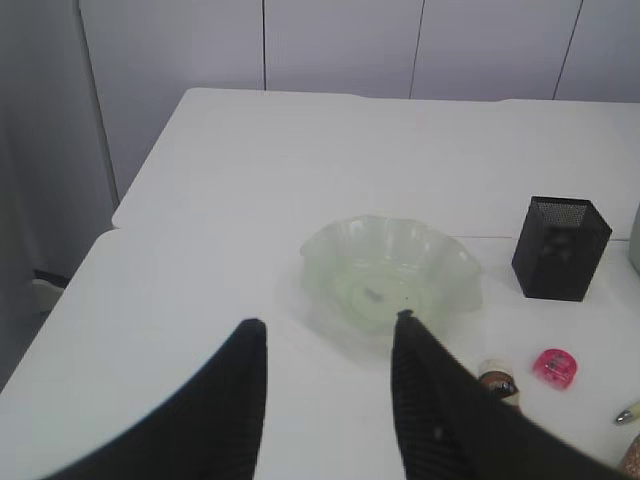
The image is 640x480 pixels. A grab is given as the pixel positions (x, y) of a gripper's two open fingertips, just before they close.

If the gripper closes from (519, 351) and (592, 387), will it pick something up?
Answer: Yes

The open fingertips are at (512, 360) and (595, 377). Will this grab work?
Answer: Yes

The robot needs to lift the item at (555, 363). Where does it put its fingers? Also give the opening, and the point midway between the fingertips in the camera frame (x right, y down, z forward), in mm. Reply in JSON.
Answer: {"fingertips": [[526, 354], [583, 383]], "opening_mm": 58, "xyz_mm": [246, 152, 520]}

